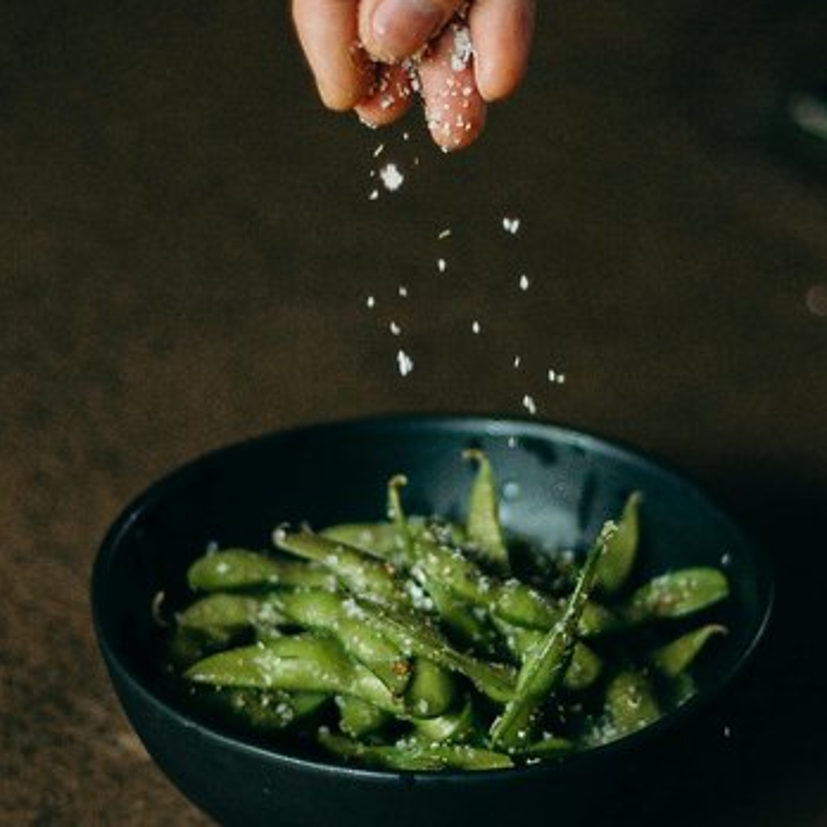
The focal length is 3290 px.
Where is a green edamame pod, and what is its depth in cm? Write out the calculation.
Location: (547, 657)
Edge pixels: (502, 747), (614, 524)
Span in the image = √((614 - 502)² + (747 - 524)²) = 250 px
Real span ≈ 5.0 cm
Depth = focal length × real span / span in the image = 3290 × 5.0 / 250 = 65.8 cm
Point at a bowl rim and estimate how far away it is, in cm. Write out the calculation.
Location: (462, 426)
Edge pixels: (91, 602), (775, 588)
Span in the image = √((775 - 91)² + (602 - 588)²) = 684 px
Real span ≈ 14.8 cm
Depth = focal length × real span / span in the image = 3290 × 14.8 / 684 = 71.2 cm
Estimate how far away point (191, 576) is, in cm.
71.2
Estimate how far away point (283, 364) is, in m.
0.887
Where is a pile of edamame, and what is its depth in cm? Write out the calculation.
Location: (438, 640)
Edge pixels: (167, 645), (723, 630)
Span in the image = √((723 - 167)² + (645 - 630)²) = 556 px
Real span ≈ 11.6 cm
Depth = focal length × real span / span in the image = 3290 × 11.6 / 556 = 68.6 cm
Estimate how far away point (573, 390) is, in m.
0.881
